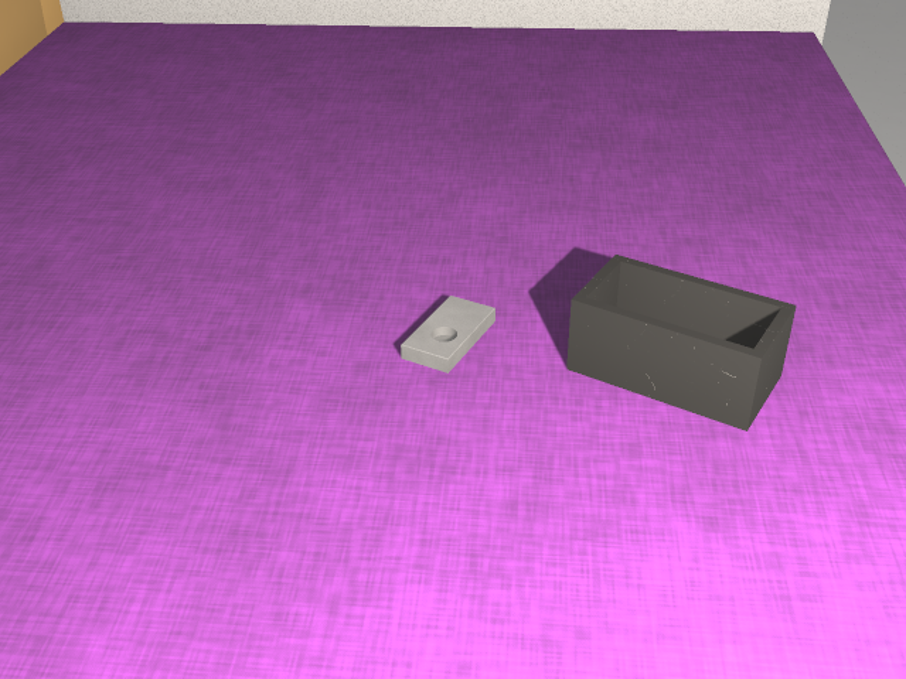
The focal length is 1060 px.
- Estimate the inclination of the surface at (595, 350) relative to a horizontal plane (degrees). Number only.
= 90
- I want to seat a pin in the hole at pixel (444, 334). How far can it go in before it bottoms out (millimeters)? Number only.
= 7
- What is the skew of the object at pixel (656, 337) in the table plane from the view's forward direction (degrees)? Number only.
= 58
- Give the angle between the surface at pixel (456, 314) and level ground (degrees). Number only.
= 0
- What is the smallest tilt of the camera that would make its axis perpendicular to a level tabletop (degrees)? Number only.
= 55
